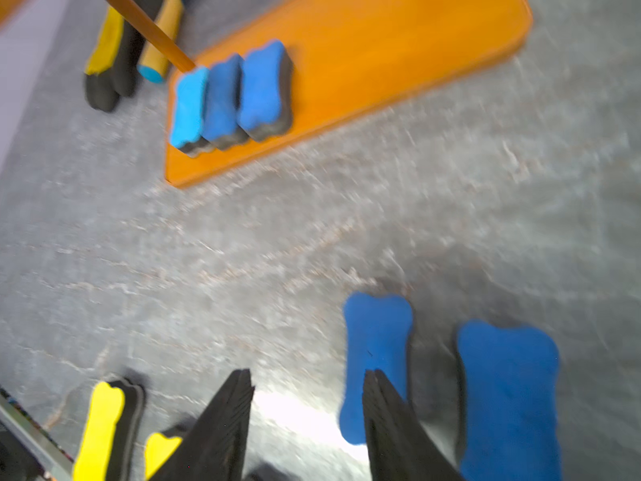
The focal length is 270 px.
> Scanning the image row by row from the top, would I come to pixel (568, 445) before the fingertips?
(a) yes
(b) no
b
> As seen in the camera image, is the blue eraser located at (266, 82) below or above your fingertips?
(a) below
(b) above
b
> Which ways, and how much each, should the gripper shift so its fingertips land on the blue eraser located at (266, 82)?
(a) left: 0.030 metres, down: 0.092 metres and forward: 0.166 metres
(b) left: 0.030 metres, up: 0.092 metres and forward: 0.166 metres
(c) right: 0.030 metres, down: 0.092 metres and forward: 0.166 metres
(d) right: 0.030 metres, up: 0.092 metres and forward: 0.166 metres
b
